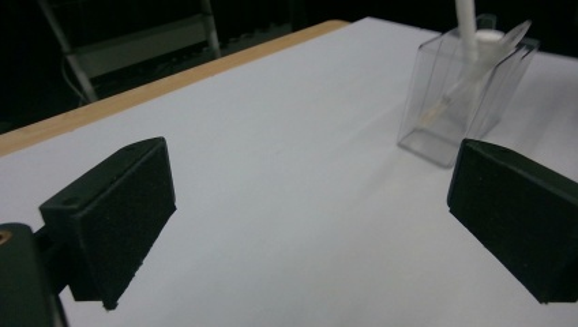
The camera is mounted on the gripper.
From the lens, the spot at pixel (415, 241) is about 22.3 cm away.
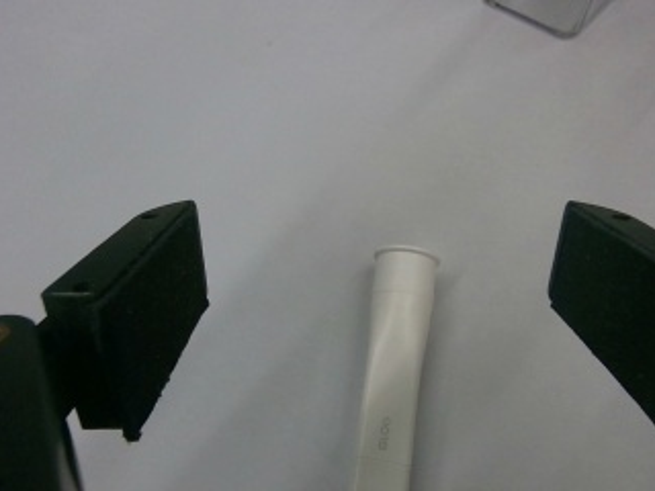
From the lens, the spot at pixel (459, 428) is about 16.5 cm away.
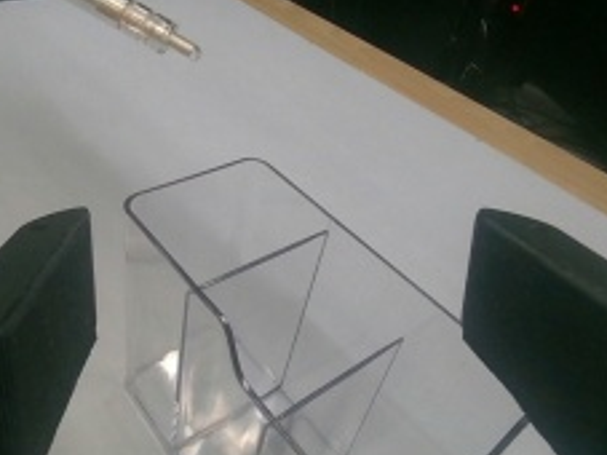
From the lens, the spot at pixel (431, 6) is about 161.4 cm away.
